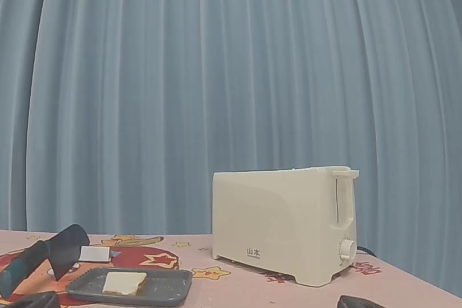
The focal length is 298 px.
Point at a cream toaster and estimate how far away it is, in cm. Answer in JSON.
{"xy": [285, 222], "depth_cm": 40.2}
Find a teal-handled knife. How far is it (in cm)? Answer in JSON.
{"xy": [40, 260], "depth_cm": 35.6}
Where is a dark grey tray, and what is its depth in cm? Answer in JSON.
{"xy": [161, 291], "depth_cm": 36.4}
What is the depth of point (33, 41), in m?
1.30
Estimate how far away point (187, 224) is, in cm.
124.3
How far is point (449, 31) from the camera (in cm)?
126.4
